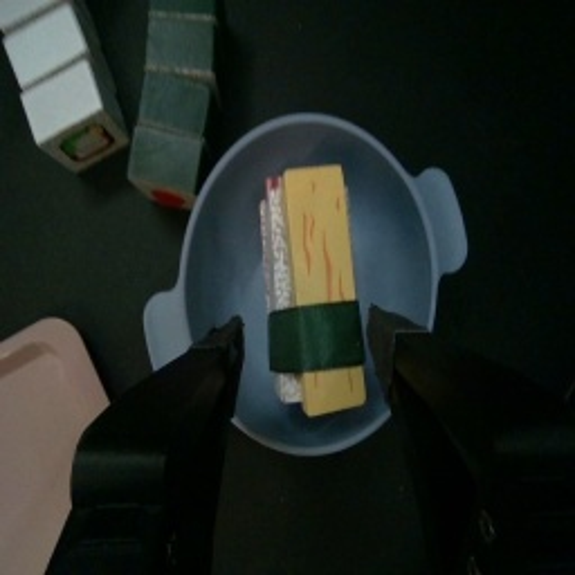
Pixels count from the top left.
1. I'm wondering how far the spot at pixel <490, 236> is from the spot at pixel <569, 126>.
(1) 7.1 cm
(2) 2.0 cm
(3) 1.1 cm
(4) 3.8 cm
1
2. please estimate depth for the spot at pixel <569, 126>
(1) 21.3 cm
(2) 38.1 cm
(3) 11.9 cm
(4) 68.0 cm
1
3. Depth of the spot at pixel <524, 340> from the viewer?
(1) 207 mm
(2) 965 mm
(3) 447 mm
1
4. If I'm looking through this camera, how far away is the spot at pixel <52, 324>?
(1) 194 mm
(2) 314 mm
1
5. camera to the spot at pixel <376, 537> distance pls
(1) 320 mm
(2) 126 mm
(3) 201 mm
3
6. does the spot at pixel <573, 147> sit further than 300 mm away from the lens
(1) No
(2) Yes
1
